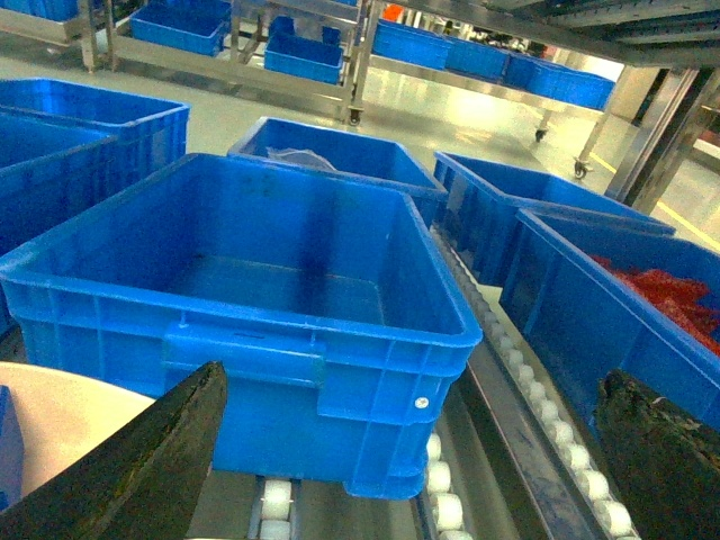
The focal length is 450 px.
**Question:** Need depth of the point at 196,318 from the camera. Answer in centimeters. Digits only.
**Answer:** 28.5

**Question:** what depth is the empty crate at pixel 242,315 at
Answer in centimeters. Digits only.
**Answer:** 28.5

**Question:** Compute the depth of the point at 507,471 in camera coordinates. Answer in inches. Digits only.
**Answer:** 16.9

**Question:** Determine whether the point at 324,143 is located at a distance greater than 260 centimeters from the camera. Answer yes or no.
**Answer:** no

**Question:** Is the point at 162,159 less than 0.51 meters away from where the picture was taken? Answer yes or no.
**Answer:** no

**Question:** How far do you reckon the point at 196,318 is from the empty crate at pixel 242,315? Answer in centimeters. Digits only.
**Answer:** 2.9

